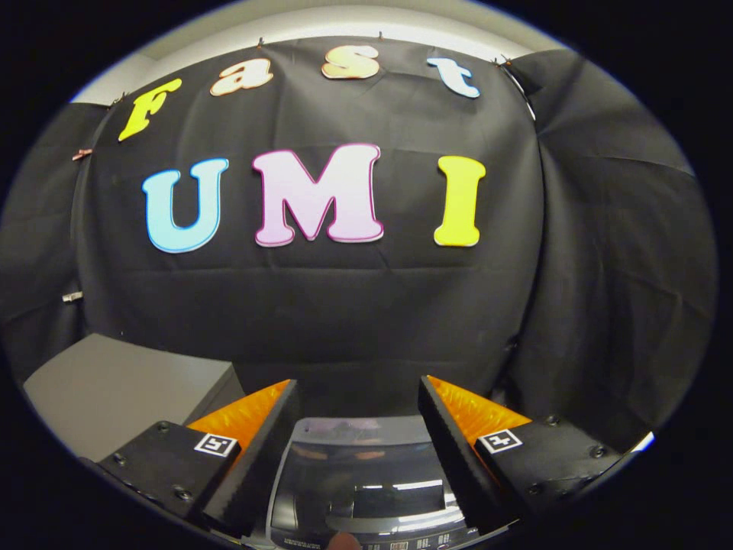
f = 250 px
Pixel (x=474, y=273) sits 73.3cm from the camera.
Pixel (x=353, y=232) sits 67.5cm from the camera.
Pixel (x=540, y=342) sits 69.7cm from the camera.
